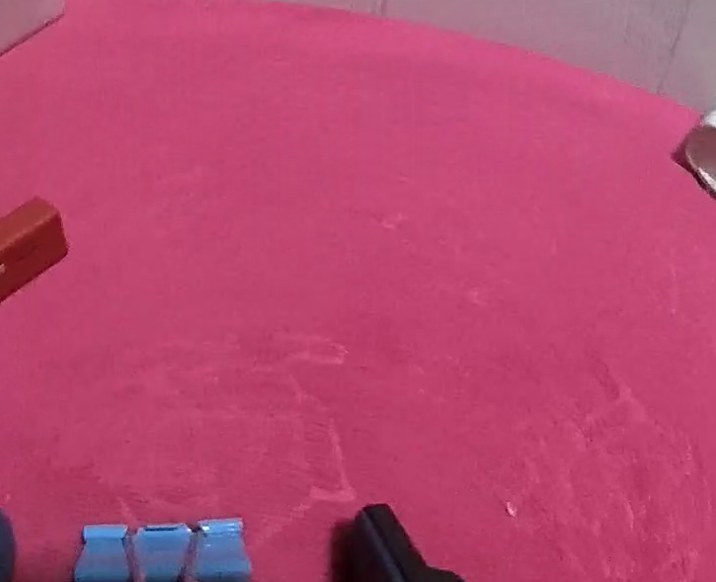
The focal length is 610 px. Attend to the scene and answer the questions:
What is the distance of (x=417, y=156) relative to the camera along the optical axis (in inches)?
9.24

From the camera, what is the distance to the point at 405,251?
0.19 m

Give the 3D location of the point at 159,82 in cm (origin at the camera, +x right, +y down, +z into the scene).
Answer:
(-8.2, -9.3, 24.6)

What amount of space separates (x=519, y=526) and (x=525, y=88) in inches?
9.61

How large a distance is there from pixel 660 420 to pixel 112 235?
0.577ft

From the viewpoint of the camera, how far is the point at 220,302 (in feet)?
0.53

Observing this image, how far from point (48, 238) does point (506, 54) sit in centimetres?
28.8

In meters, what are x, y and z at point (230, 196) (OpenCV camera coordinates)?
(-0.041, -0.031, 0.196)

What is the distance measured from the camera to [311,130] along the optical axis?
0.23 metres

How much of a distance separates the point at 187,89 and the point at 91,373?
15.1 cm

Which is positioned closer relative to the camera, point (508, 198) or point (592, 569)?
point (592, 569)

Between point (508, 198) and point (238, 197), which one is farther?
point (508, 198)

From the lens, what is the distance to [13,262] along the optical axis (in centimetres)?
14.5

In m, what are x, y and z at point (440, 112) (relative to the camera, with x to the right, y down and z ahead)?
(0.041, -0.080, 0.267)

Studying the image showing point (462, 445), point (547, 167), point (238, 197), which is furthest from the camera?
point (547, 167)

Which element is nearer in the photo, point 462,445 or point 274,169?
point 462,445

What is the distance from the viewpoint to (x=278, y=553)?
4.63 inches

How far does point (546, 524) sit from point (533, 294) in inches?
3.06

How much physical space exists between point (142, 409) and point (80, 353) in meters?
0.02

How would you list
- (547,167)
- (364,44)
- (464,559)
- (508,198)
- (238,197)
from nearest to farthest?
(464,559) < (238,197) < (508,198) < (547,167) < (364,44)

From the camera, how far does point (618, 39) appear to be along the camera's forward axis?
1.128ft

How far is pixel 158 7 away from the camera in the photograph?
31.1 cm

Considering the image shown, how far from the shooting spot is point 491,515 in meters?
0.14
